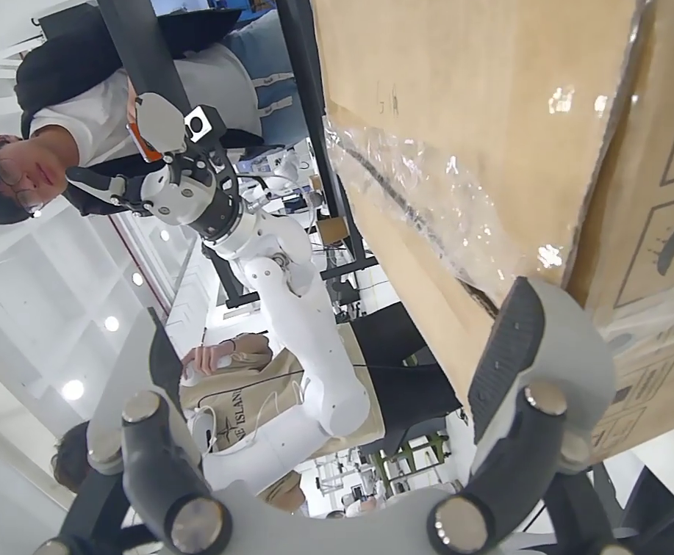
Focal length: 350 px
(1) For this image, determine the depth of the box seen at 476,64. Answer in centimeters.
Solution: About 10.5 cm.
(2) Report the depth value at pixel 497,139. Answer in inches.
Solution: 4.2 in, roughly.
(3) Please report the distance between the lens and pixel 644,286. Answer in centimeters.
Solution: Approximately 9.5 cm.
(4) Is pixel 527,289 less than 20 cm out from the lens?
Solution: Yep.
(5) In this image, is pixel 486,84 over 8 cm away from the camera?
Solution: Yep.
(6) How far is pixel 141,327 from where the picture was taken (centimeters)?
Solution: I'd estimate 10.9 cm.
